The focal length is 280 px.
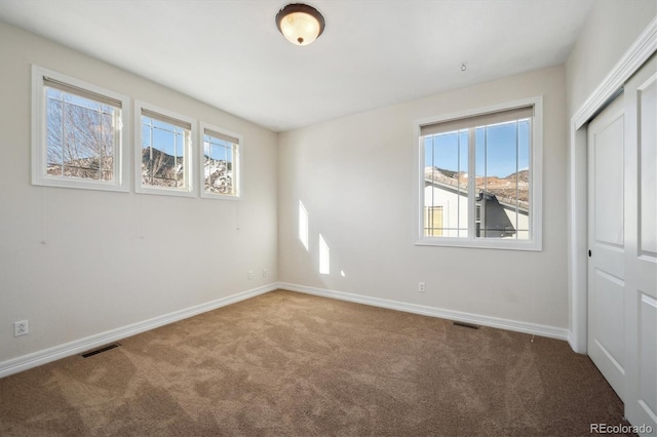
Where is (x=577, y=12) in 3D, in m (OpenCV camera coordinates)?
(1.93, -1.60, 2.20)

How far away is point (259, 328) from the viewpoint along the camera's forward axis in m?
3.23

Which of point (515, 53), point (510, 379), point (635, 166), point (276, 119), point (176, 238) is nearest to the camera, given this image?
point (635, 166)

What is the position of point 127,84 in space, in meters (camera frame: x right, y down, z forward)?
(-2.18, -1.46, 3.08)

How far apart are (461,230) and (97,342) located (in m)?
4.17

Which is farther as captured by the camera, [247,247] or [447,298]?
[247,247]

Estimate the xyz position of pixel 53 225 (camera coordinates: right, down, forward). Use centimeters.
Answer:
(-249, 6, 256)

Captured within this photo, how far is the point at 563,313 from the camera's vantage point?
2.90 metres

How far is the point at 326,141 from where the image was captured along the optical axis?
458 centimetres

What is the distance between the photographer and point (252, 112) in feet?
13.8

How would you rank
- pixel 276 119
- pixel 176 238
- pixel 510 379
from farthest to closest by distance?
pixel 276 119, pixel 176 238, pixel 510 379

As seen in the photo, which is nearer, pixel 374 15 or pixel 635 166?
pixel 635 166

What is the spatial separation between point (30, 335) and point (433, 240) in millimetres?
4166

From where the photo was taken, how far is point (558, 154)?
2.93 m

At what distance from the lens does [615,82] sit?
1814 millimetres

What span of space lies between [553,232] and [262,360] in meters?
3.17

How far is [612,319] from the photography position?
2.08 metres

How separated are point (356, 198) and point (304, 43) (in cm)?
237

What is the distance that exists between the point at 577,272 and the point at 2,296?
194 inches

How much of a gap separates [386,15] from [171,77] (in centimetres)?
242

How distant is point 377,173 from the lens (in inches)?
161

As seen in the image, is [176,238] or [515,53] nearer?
[515,53]

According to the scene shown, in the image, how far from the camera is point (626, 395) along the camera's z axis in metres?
1.73
